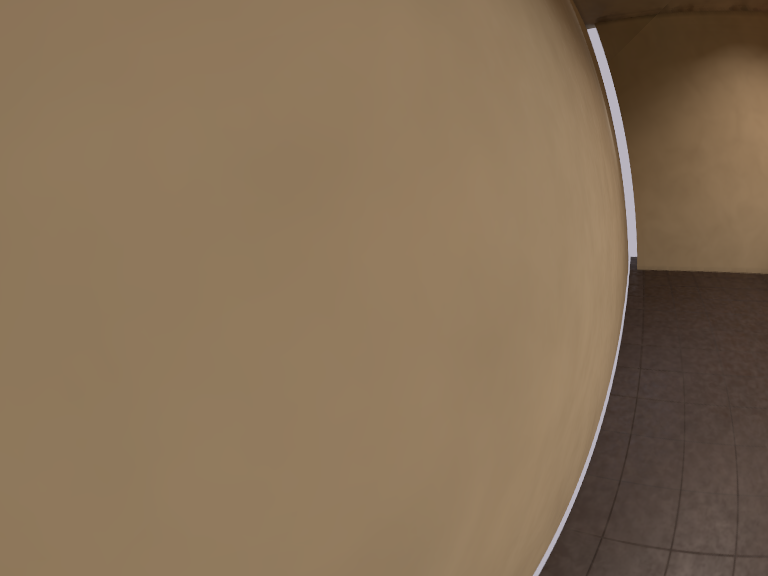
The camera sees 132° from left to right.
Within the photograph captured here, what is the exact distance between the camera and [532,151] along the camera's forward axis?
392mm

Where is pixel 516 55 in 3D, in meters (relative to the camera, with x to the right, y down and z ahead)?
(0.195, -0.343, 0.379)

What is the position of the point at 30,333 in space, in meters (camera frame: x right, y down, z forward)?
(-0.120, 0.016, 0.066)

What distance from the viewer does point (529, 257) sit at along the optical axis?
371mm

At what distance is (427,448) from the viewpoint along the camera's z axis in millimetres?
231

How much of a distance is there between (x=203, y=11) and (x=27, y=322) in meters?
0.148

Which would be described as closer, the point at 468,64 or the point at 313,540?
the point at 313,540

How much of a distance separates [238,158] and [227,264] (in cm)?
4.5

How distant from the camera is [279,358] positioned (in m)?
0.143

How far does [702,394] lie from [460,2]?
2259 millimetres

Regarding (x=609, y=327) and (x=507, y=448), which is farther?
(x=609, y=327)

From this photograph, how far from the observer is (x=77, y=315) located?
80 mm

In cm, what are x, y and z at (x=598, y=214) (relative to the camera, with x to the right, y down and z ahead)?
(70.0, -24.0, 91.1)

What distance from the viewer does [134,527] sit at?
0.281 feet

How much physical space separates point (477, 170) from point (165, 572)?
1.153ft

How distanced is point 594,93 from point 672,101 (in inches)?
90.18

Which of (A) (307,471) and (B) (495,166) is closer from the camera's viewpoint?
(A) (307,471)

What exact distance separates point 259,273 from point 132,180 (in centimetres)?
6.6

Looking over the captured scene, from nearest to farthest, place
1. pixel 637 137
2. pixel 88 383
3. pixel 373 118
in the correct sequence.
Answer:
1. pixel 88 383
2. pixel 373 118
3. pixel 637 137

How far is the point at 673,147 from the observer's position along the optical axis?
2392mm

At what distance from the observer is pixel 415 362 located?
0.705 feet

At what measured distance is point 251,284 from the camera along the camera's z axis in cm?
13.3

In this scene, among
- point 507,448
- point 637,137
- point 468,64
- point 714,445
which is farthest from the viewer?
point 637,137
